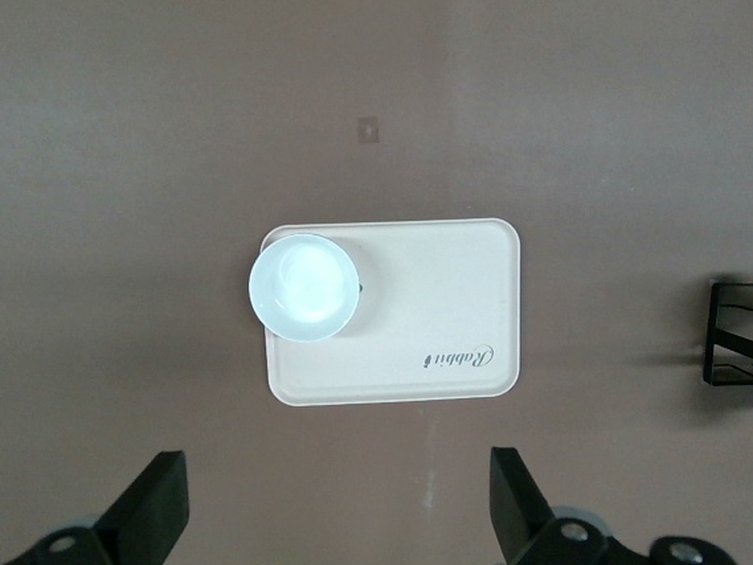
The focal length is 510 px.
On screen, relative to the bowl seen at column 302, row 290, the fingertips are lower.
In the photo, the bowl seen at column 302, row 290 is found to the left of the gripper.
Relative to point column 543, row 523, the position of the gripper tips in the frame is higher.
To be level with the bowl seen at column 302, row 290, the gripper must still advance 430 mm.
